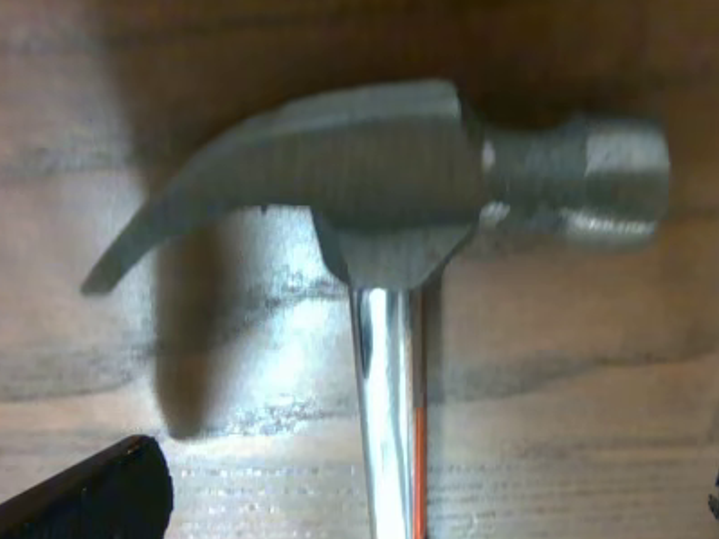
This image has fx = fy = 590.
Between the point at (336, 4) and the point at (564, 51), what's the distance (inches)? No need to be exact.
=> 1in
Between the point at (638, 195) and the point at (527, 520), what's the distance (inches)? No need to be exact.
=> 3in
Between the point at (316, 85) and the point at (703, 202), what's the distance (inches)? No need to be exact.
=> 2in
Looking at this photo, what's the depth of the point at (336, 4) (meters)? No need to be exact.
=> 0.07m
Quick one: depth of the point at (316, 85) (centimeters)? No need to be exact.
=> 7cm
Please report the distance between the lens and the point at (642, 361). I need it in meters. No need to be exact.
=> 0.09m
